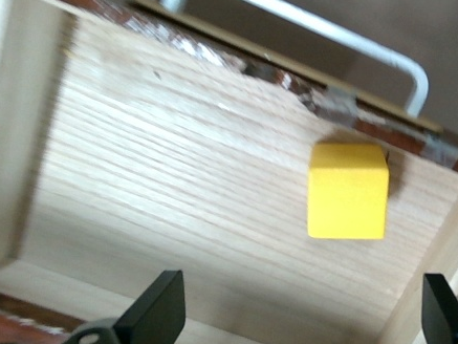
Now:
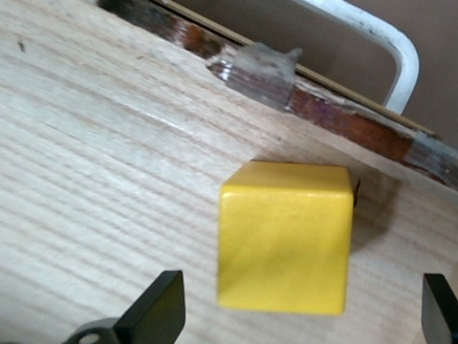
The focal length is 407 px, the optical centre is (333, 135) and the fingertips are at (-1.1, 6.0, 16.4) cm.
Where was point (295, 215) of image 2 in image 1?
[354, 184]
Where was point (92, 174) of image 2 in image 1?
[210, 156]
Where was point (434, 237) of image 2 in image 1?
[439, 187]
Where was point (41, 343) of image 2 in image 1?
[185, 261]
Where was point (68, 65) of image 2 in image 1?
[188, 85]
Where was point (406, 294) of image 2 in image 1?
[420, 223]
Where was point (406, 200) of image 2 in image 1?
[419, 164]
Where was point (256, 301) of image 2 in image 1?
[330, 234]
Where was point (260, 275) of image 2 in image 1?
[333, 219]
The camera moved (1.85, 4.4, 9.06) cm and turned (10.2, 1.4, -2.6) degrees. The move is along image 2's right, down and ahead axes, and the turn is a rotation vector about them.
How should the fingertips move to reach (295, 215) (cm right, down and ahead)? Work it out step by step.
Same point in image 1: (354, 184)
Lens distortion: small
With the camera's turn undone = (354, 184) rotated by (-10.2, -1.4, 2.6) degrees = (341, 261)
Parallax in x = 341 - 295 = 46 px
Pixels from centre = 341 - 333 = 8 px
Depth = (focal length × move right - pixels from centre × move ahead) / parallax = (407 × 1.85 - 8 × 9.06) / 46 = (752.95 - 72.48) / 46 = 680.47 / 46 = 14.8 cm
Right of the camera = (x - centre x) × depth / focal length = (295 - 333) × 14.8 / 407 = -1.4 cm
Down from the camera = (y - centre y) × depth / focal length = (215 - 135) × 14.8 / 407 = 2.9 cm
Offset = (right, down, depth) - fingertips = (-1.4, 2.9, 14.8) - (-1.1, 6.0, 16.4) = (-0.3, -3.1, -1.6) cm
Between the fingers? no
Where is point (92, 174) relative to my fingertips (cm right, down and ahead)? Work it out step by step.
Same point in image 1: (210, 156)
Lens distortion: small
With the camera's turn undone = (210, 156) rotated by (-10.2, -1.4, 2.6) degrees = (193, 224)
Parallax in x = 193 - 92 = 101 px
Pixels from centre = 193 - 333 = -140 px
Depth = (focal length × move right - pixels from centre × move ahead) / parallax = (407 × 1.85 - (-140) × 9.06) / 101 = (752.95 - (-1268.4)) / 101 = 2021.35 / 101 = 20.0 cm
Right of the camera ≈ -12.0 cm
Down from the camera ≈ 1.9 cm
Offset = (right, down, depth) - fingertips = (-12.0, 1.9, 20.0) - (-1.1, 6.0, 16.4) = (-10.9, -4.1, 3.6) cm
Between the fingers? no
